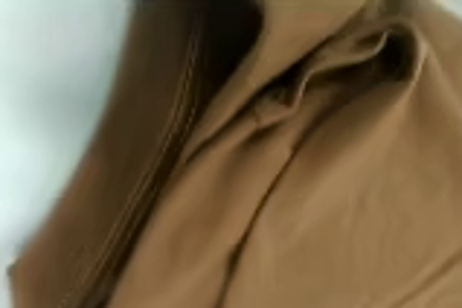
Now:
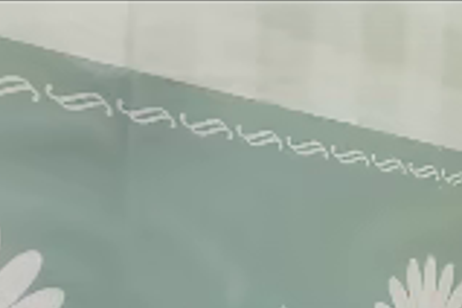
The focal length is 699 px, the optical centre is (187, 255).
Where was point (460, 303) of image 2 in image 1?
out of view
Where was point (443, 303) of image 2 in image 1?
out of view
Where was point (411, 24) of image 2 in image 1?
out of view
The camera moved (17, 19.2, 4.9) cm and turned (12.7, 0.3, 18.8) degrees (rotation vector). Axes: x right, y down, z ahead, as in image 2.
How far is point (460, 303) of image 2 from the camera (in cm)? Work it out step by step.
Match in image 1: out of view, so can't triangulate
Depth by eye ≈ 47.0 cm
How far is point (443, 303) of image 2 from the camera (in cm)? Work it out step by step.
Match in image 1: out of view, so can't triangulate
Depth by eye ≈ 45.9 cm
